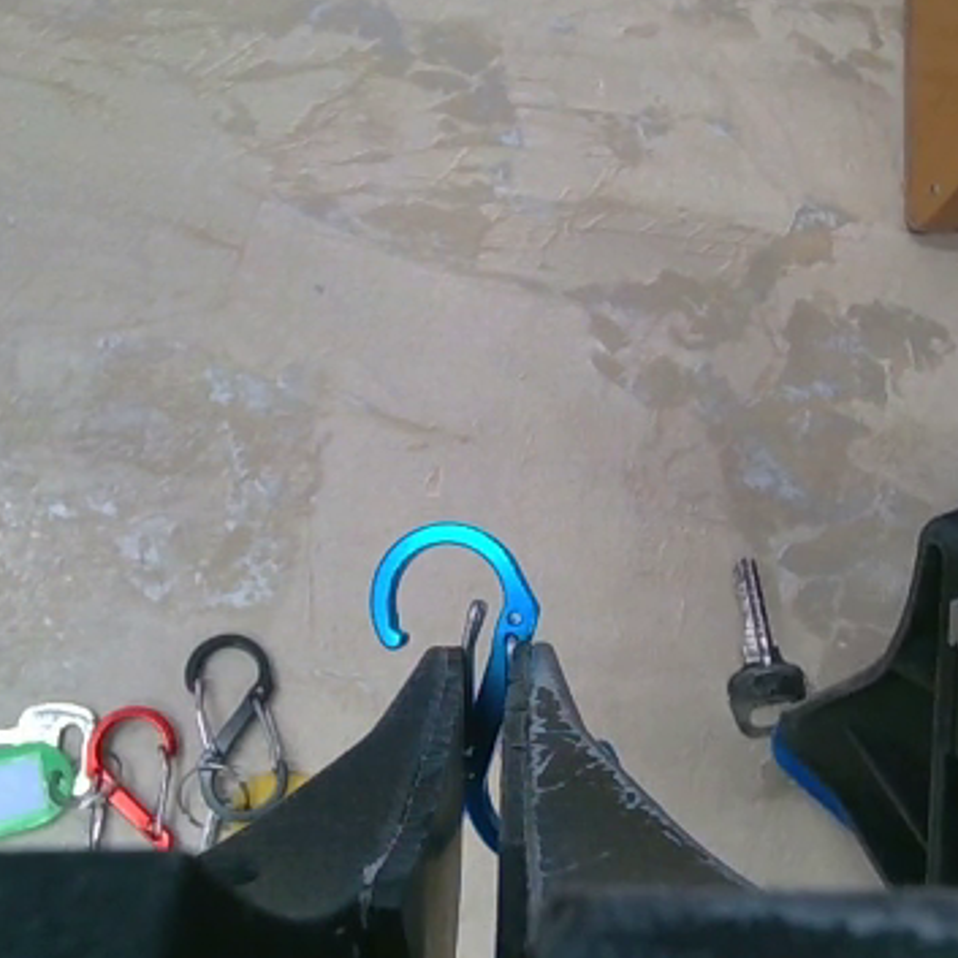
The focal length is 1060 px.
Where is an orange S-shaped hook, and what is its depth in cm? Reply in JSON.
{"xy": [123, 801], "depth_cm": 27.2}
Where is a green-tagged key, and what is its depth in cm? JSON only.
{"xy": [4, 793], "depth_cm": 26.9}
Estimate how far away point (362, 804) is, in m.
0.09
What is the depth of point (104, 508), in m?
0.30
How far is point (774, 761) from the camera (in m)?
0.31
